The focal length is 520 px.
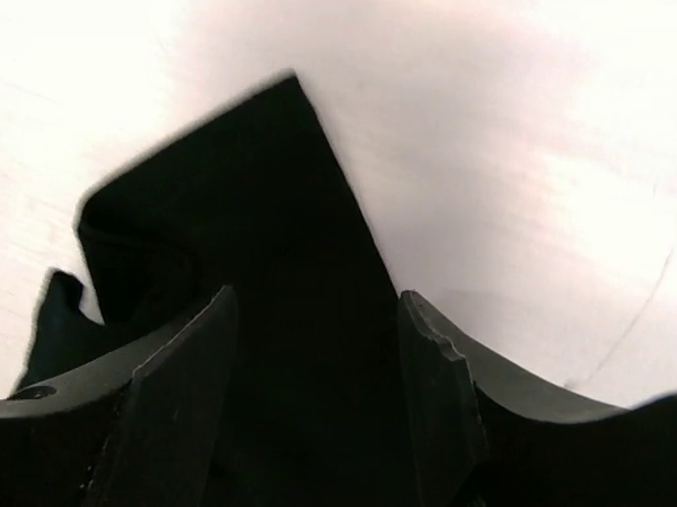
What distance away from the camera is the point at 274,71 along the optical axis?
0.515ft

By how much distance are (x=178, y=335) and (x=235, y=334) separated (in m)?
0.050

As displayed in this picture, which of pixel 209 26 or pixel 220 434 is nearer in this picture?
pixel 209 26

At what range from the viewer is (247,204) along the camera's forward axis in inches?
6.44

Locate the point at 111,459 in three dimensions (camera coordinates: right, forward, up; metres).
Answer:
(-0.030, 0.068, -0.027)

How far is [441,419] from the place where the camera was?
9.6 cm

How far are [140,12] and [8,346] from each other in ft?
0.434

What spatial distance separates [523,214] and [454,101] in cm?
3.9

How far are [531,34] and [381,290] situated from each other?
0.087 meters

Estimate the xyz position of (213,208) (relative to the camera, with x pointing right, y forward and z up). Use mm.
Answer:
(-40, 165, 15)

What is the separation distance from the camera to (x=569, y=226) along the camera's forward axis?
0.151 meters

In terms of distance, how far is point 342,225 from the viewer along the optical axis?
16.2 cm

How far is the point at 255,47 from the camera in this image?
0.156 meters

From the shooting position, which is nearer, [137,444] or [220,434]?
[137,444]

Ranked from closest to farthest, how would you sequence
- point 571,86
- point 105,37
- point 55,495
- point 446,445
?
point 55,495 → point 446,445 → point 571,86 → point 105,37

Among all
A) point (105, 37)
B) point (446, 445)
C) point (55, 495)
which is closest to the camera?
point (55, 495)

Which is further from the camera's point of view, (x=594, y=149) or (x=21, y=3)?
(x=21, y=3)

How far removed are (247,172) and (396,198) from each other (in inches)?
1.86

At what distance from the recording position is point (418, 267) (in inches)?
6.36

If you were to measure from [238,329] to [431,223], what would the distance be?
0.071 metres

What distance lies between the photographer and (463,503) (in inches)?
3.17

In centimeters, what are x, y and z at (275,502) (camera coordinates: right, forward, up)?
(-2.2, 18.3, -8.8)

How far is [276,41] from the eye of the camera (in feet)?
0.508
